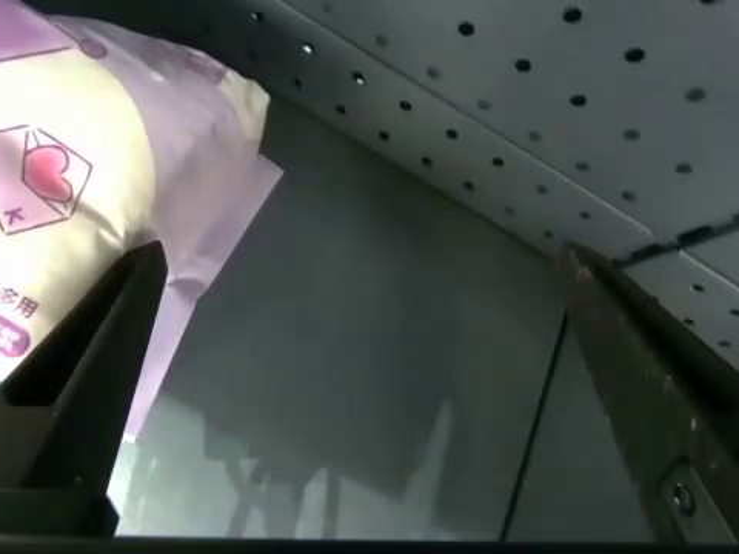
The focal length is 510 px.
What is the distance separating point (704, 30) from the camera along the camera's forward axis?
0.163 metres

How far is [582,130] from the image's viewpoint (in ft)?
0.665

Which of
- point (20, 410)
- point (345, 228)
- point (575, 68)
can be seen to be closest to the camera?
point (20, 410)

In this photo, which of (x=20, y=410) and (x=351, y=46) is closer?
(x=20, y=410)

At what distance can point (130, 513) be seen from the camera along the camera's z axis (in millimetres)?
178

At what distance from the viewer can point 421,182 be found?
258 millimetres

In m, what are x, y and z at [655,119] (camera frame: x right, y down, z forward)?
(0.100, -0.056, 0.190)

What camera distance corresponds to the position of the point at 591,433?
0.266 meters

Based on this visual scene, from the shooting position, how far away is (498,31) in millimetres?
182

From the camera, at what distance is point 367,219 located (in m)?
0.245

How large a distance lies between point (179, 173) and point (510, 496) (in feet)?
0.665

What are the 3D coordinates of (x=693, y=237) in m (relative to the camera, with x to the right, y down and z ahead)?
(0.136, -0.017, 0.228)

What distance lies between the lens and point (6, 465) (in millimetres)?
65

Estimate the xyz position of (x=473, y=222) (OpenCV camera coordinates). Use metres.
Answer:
(0.052, -0.028, 0.265)

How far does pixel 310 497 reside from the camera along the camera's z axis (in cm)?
20.2

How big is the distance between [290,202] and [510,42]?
0.359ft

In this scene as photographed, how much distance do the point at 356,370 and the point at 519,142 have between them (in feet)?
0.388

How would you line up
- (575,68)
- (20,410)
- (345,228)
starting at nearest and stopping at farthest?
1. (20,410)
2. (575,68)
3. (345,228)

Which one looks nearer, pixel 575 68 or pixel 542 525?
pixel 575 68

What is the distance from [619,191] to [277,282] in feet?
0.485

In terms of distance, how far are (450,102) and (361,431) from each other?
142mm

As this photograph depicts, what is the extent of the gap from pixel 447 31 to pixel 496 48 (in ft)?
0.061
